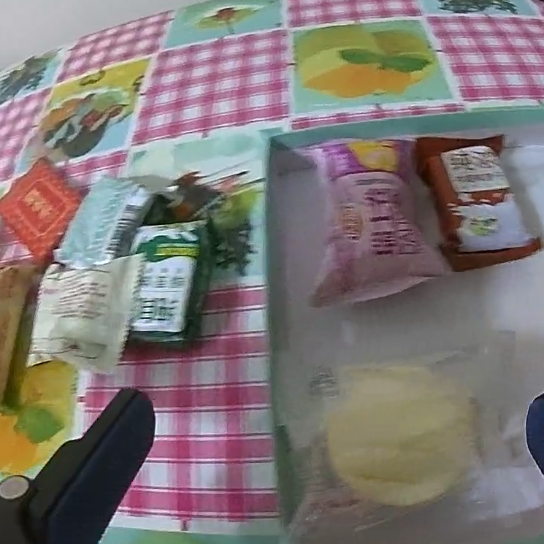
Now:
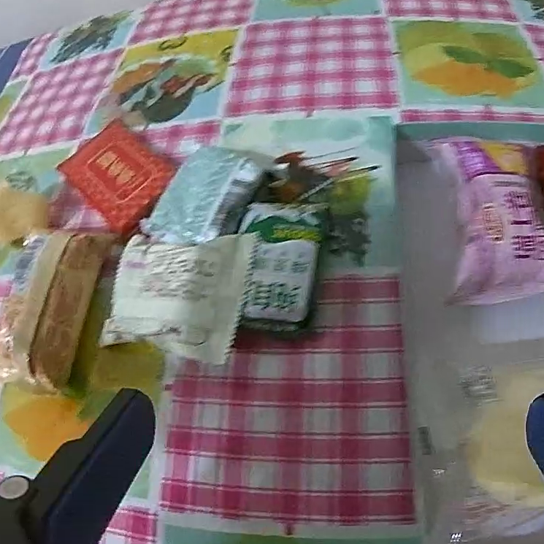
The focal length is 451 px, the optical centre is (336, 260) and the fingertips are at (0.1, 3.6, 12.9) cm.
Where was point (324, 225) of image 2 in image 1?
[203, 241]
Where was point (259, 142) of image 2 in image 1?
[161, 166]
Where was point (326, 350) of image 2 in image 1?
[211, 357]
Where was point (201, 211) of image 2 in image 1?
[100, 237]
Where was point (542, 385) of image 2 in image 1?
[407, 382]
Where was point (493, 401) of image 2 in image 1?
[335, 399]
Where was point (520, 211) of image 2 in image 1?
[380, 207]
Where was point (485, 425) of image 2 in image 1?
[327, 422]
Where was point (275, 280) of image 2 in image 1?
[157, 295]
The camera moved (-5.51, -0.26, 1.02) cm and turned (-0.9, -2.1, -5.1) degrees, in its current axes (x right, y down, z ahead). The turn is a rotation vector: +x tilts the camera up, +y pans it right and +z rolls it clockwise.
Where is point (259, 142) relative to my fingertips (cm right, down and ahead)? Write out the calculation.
Same point in image 1: (161, 166)
Lens distortion: too large to triangulate
Depth by eye ≈ 28.8 cm
Right of the camera ≈ -5.1 cm
Down from the camera ≈ -7.8 cm
From the fingertips = (right, down, depth) - fingertips = (-5.1, -7.8, 28.8) - (0.1, 3.6, 12.9) = (-5.2, -11.4, 15.9) cm
Is that point where the fingertips would close? no
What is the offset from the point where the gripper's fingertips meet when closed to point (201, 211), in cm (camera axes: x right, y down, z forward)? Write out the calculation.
Same point in image 1: (100, 237)
Lens distortion: too large to triangulate
Depth by eye ≈ 23.0 cm
Right of the camera ≈ -7.1 cm
Down from the camera ≈ -2.6 cm
From the fingertips = (right, down, depth) - fingertips = (-7.1, -2.6, 23.0) - (0.1, 3.6, 12.9) = (-7.2, -6.2, 10.1) cm
Is that point where the fingertips would close? no
